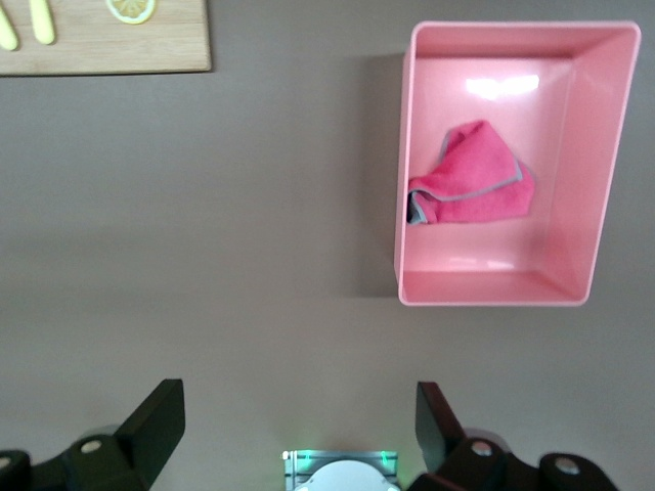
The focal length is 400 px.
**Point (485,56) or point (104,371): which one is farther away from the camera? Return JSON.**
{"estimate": "point (104,371)"}

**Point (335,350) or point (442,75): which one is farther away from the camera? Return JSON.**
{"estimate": "point (335,350)"}

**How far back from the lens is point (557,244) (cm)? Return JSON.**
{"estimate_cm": 55.5}

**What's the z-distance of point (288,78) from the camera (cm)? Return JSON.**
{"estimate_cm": 51.6}

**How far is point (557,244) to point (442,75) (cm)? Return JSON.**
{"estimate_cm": 28.5}

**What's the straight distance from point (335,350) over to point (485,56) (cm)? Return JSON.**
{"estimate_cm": 46.9}

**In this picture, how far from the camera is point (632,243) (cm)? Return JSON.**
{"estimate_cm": 58.0}

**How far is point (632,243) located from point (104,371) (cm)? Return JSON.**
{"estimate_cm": 84.1}

